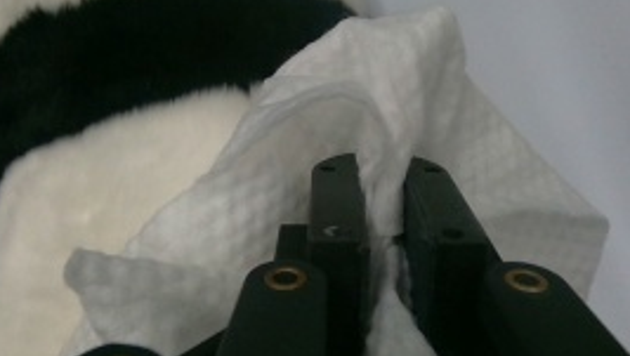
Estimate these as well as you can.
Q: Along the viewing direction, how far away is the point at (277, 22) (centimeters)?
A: 13.5 centimetres
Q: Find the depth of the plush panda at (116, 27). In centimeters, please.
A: 12.8 centimetres
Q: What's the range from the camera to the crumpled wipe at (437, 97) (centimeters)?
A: 11.0 centimetres
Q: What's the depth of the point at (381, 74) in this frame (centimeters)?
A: 10.0 centimetres
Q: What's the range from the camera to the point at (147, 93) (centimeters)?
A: 12.6 centimetres
